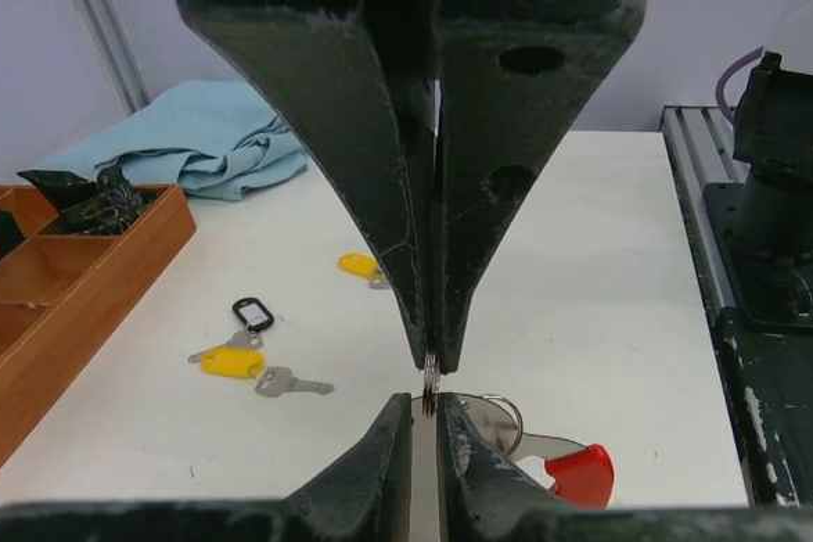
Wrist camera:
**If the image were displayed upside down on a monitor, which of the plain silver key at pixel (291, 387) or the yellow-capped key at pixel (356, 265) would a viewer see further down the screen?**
the yellow-capped key

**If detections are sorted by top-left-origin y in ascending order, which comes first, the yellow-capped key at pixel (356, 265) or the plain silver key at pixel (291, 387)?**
the yellow-capped key

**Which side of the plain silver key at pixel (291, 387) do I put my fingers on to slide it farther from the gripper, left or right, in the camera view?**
right

